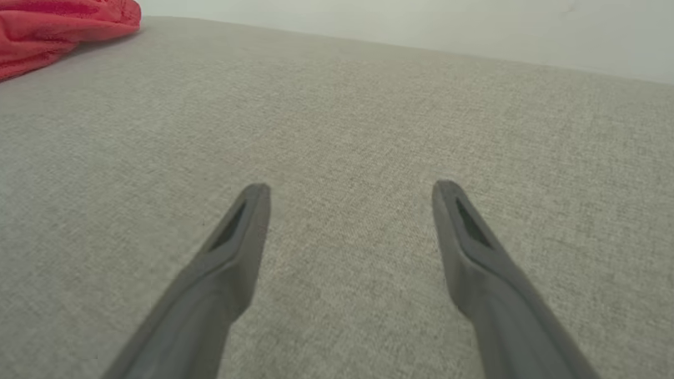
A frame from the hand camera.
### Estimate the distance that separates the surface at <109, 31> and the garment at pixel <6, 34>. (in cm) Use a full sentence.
The surface at <109, 31> and the garment at pixel <6, 34> sit about 7.4 centimetres from each other.

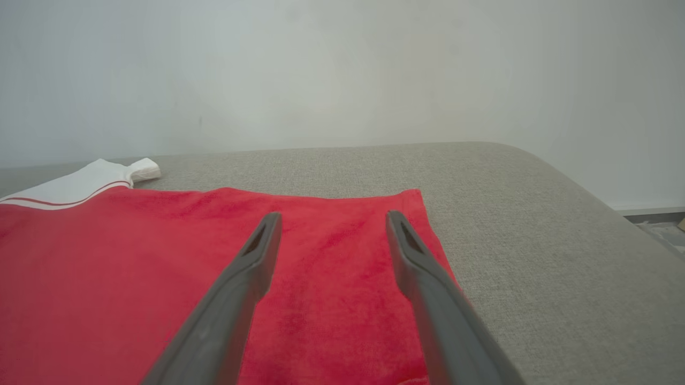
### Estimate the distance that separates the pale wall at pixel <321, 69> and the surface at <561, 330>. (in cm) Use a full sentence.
The pale wall at pixel <321, 69> and the surface at <561, 330> sit about 44.3 centimetres from each other.

